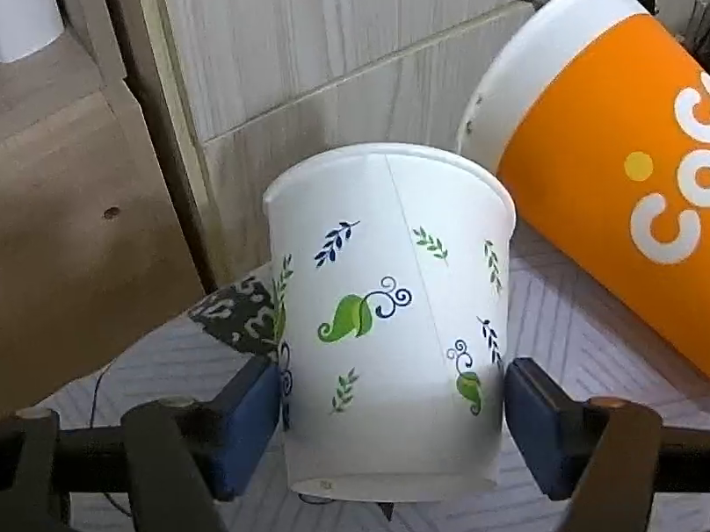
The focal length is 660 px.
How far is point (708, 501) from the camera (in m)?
0.17
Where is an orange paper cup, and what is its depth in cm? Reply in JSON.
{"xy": [619, 150], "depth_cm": 17.5}
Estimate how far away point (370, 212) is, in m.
0.15
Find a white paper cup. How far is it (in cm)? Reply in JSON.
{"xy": [389, 241], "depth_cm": 14.3}
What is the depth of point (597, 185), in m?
0.18
